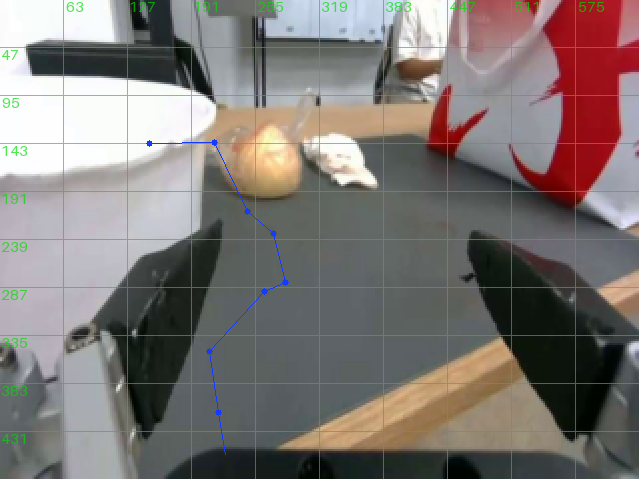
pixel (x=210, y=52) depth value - 2.572 m
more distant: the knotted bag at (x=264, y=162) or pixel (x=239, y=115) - pixel (x=239, y=115)
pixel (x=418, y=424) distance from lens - 0.188 m
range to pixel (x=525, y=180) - 0.434 m
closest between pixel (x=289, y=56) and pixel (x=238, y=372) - pixel (x=238, y=372)
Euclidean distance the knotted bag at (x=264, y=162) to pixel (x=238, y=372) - 0.196 m
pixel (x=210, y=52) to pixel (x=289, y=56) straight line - 0.676 m
